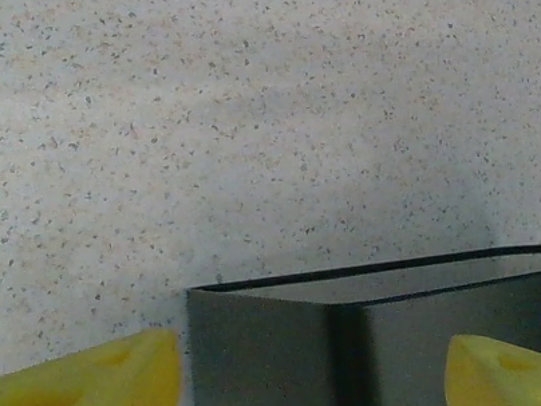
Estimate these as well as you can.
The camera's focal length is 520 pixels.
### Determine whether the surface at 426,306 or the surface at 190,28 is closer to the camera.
The surface at 426,306

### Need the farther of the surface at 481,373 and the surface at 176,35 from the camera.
The surface at 176,35

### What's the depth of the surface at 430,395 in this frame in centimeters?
About 14.1 cm

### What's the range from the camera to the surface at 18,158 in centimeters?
About 26.5 cm

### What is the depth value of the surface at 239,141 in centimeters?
About 31.0 cm

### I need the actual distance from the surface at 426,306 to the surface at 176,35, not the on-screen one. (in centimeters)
About 22.3 cm

